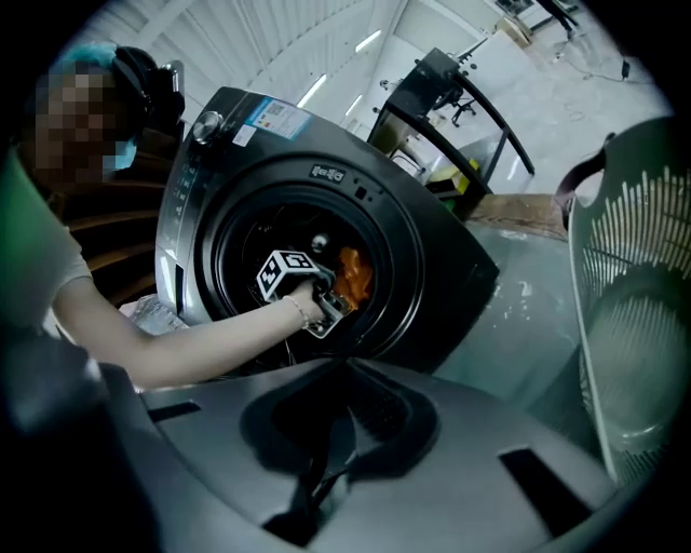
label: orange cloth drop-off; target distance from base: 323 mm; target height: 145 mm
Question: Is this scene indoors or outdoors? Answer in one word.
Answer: Indoors

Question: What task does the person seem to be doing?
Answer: Handling laundry at a washing machine

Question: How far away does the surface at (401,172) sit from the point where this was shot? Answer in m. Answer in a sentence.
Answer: The surface at (401,172) lies at roughly 0.253 m from the camera.

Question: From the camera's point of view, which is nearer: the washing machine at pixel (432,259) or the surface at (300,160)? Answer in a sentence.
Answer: Comparing the washing machine at pixel (432,259) with the surface at (300,160), the nearer to the camera is the surface at (300,160).

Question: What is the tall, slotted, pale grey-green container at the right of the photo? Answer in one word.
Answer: Basket

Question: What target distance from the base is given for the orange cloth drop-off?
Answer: The target distance from the base is 323 mm.

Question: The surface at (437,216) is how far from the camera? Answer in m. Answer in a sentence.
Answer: The camera is separated from the surface at (437,216) by 0.287 m.

